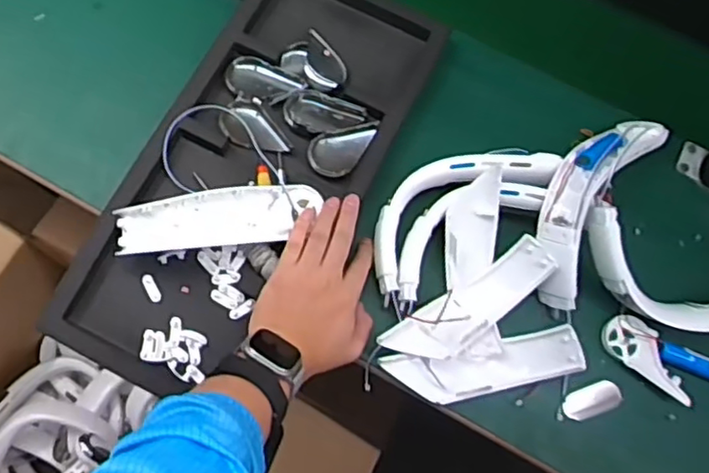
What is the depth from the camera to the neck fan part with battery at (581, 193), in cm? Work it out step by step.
Edges: (643, 121), (544, 304)
True size across the line of sight ≈ 20.6 cm
Apparent size = sqrt((643 - 544)^2 + (304 - 121)^2) = 208 px
Focal length ≈ 650 px
Distance from the camera = focal length * true size / apparent size = 650 * 20.6 / 208 = 64.4 cm
